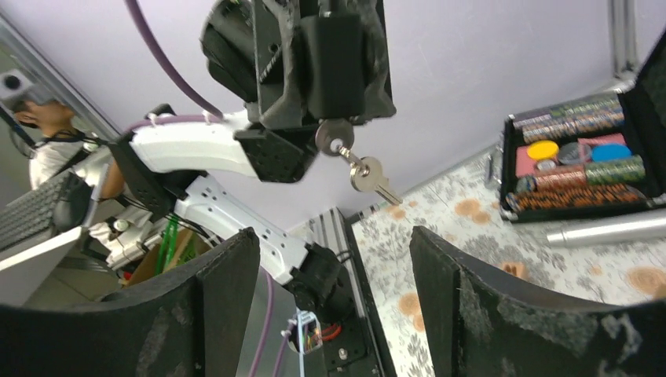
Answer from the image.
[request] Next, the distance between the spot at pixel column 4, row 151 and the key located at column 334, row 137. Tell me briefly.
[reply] The distance is about 271.0 centimetres.
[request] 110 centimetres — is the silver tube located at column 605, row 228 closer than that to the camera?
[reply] Yes.
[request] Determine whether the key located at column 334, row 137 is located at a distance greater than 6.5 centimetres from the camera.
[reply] Yes.
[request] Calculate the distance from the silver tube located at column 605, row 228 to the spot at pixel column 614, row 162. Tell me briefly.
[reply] Best guess: 12.0 centimetres.
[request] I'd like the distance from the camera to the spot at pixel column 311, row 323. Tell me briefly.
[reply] Maybe 61.7 centimetres.
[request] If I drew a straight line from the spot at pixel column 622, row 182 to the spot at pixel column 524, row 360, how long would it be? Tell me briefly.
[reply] Roughly 57.6 centimetres in a straight line.
